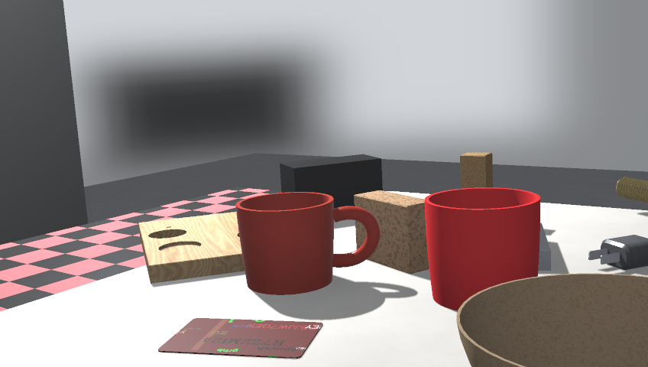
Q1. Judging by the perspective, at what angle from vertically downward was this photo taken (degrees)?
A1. Roughly 80°.

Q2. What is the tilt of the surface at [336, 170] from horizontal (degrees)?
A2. Roughly 90°.

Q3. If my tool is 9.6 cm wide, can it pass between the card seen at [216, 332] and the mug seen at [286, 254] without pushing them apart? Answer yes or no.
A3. No.

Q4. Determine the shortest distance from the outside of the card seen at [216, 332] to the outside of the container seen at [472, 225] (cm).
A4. Roughly 7.9 cm.

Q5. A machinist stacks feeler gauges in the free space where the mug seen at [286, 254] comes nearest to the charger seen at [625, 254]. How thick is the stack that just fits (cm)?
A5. Roughly 15.1 cm.

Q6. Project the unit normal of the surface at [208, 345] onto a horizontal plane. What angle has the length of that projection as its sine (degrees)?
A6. Roughly 0°.

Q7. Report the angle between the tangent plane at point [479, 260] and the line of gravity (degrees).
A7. Roughly 3°.

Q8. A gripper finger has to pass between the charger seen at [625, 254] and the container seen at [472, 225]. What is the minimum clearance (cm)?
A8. Roughly 6.3 cm.

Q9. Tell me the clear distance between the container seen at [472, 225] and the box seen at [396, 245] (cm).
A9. Roughly 3.5 cm.

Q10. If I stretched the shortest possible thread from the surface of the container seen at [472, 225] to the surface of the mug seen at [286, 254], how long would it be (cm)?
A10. Roughly 4.3 cm.

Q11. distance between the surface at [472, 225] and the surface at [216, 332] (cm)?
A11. Roughly 16.8 cm.

